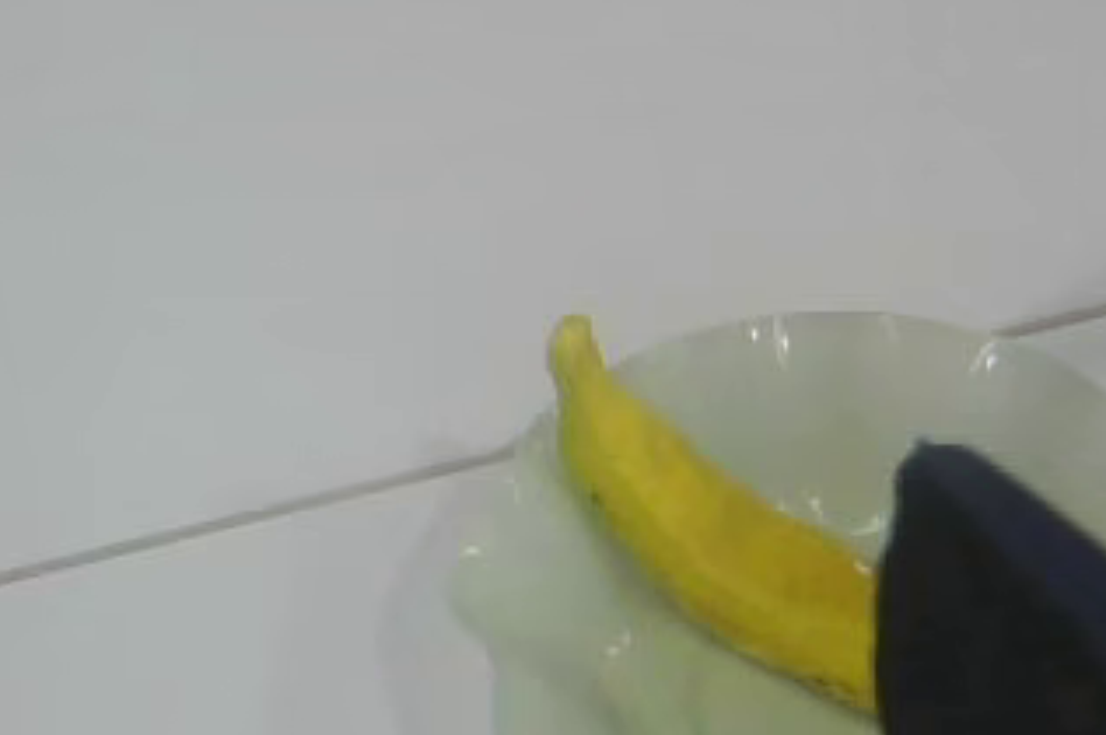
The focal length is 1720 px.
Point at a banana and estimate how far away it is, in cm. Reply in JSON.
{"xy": [750, 575], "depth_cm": 50.8}
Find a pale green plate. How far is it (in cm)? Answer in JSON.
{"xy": [642, 726], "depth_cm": 50.6}
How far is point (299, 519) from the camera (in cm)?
60.0
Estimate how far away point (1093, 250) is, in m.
0.642
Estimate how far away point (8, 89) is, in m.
0.862
